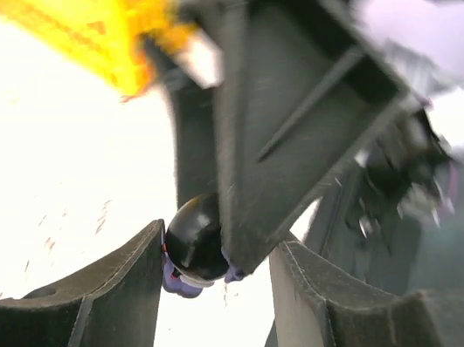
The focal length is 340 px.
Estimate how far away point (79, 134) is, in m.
0.486
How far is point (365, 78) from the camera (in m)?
0.120
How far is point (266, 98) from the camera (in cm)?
11.8
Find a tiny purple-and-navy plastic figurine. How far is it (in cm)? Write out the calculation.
Pixel: (196, 261)
Opposite edges: (179, 209), (205, 287)
Apparent size = sqrt((205 - 179)^2 + (287 - 209)^2) = 82 px
True size: about 3.3 cm
Distance = focal length * true size / apparent size = 340 * 3.3 / 82 = 13.7 cm
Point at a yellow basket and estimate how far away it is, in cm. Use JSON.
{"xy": [93, 16], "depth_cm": 39.9}
